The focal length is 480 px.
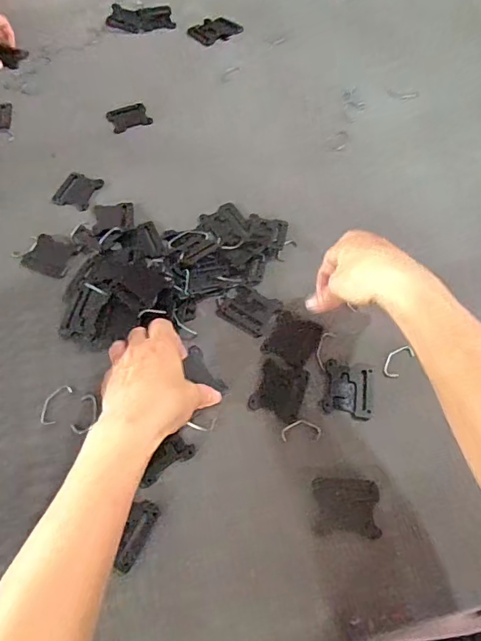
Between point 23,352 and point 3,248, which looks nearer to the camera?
point 23,352

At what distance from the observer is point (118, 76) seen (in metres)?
0.670

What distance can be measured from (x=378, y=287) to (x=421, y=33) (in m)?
0.520

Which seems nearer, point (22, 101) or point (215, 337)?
point (215, 337)

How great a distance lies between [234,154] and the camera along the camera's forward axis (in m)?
0.570

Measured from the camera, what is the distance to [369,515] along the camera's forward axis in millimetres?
369

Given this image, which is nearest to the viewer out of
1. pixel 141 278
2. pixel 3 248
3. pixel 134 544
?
pixel 134 544

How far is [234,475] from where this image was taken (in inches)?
15.00

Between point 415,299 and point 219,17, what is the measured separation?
64.5cm

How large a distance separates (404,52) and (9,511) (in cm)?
71.9

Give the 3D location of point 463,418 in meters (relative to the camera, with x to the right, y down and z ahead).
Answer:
(0.137, 0.060, 0.293)

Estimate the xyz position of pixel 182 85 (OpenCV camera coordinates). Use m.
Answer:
(-0.082, -0.330, 0.667)

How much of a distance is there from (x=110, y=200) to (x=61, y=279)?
0.380 ft

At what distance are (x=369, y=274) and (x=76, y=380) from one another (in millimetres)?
269

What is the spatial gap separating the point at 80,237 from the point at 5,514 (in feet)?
0.897

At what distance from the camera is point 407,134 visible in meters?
0.587

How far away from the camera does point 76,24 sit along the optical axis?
737 millimetres

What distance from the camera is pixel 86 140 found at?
1.963ft

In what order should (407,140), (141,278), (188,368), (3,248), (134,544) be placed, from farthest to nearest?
1. (407,140)
2. (3,248)
3. (141,278)
4. (188,368)
5. (134,544)

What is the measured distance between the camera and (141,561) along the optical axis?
13.85 inches

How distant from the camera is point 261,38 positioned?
0.719 m

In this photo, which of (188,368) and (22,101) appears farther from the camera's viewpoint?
(22,101)

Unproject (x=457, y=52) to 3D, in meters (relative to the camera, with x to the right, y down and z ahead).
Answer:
(0.286, -0.353, 0.626)
